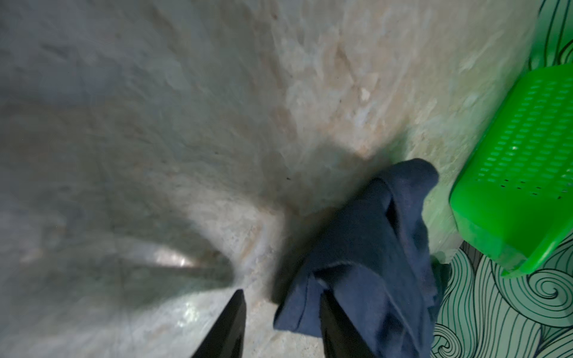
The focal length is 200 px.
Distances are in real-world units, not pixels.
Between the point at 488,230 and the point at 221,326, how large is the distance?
341 mm

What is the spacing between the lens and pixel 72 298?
6.1 cm

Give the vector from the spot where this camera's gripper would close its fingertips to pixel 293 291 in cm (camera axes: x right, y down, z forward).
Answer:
(0.6, -0.3, 0.2)

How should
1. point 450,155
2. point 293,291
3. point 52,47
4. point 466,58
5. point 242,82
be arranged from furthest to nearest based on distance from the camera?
point 450,155 → point 466,58 → point 293,291 → point 242,82 → point 52,47

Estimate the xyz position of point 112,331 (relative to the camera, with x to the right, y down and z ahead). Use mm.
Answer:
(-62, 50, 72)

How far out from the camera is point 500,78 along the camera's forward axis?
225 mm

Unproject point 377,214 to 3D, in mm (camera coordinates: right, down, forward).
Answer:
(50, 15, 106)

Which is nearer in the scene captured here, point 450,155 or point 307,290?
point 307,290

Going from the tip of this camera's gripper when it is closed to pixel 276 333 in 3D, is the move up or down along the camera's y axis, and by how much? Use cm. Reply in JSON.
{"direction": "down", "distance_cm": 4.9}

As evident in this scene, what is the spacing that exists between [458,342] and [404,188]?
2.600ft

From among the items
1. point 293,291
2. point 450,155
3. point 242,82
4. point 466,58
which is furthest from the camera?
point 450,155

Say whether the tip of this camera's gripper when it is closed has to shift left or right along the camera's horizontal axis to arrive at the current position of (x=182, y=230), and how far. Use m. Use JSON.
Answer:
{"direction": "left", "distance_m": 0.036}

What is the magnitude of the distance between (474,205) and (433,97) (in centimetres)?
19.6

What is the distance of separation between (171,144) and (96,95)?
19 mm

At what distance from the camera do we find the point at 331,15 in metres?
0.076

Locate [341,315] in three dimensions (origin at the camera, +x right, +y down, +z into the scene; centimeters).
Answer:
(2.2, 4.6, 7.5)

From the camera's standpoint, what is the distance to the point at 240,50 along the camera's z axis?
63mm

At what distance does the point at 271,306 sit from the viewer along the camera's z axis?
0.415ft

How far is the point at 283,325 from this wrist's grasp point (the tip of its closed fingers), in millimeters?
27

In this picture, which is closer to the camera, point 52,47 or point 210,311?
point 52,47

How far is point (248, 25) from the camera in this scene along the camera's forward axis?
2.41 inches

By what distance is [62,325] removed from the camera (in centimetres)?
6.2

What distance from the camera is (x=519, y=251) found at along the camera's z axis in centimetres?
22.7

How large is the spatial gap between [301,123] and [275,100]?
0.017m

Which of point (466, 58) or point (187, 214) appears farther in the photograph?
point (466, 58)

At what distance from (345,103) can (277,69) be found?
42mm

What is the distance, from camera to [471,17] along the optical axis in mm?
137
